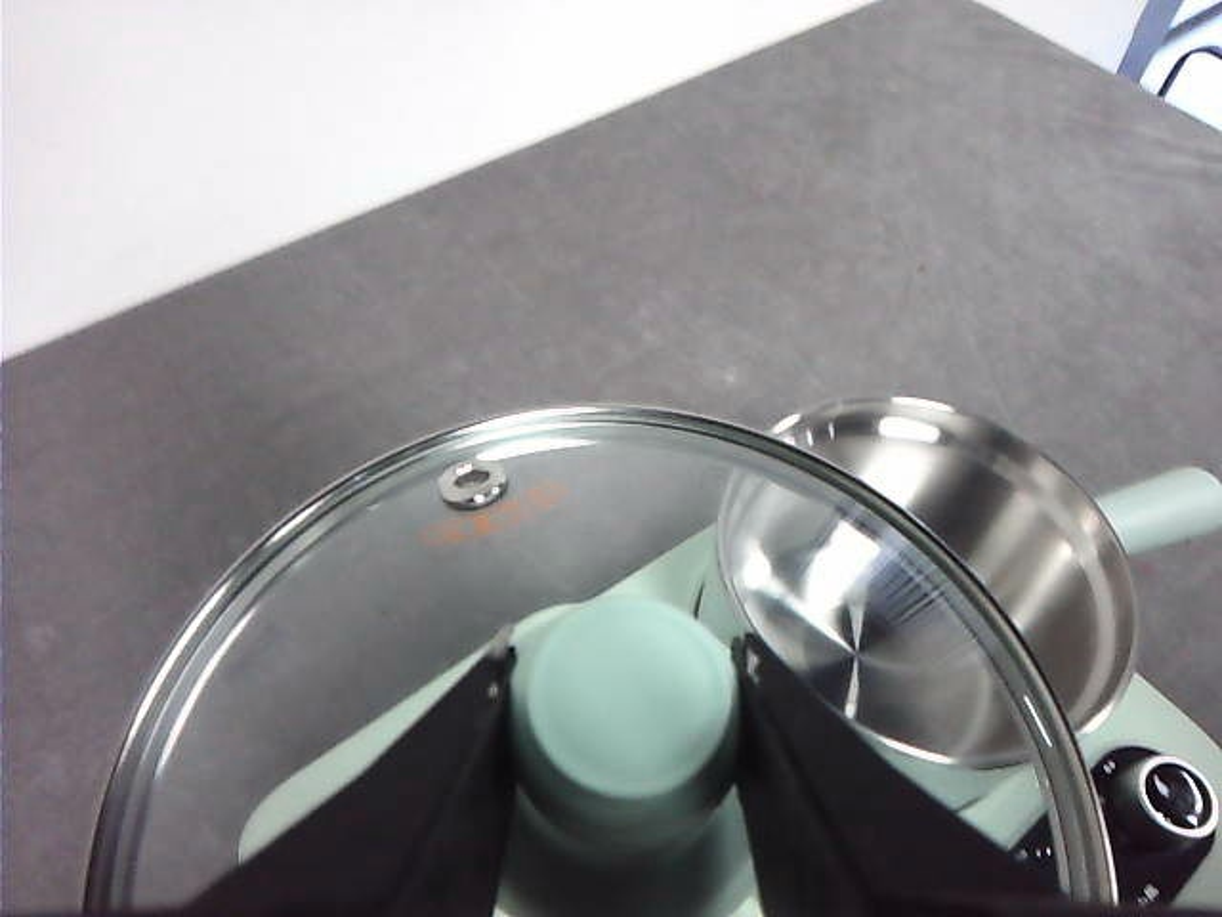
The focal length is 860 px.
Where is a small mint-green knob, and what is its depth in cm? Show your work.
Location: (625, 705)
Edge pixels: (624, 597), (624, 853)
Size in the image = 853 − 597 = 256 px
Physical size ≈ 3.1 cm
Distance from the camera = focal length × physical size ÷ size in the image = 860 × 3.1 ÷ 256 = 10.4 cm
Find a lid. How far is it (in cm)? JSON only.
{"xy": [562, 524], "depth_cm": 17.5}
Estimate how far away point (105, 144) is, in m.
0.49
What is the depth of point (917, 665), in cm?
17.0
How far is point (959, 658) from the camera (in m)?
0.17
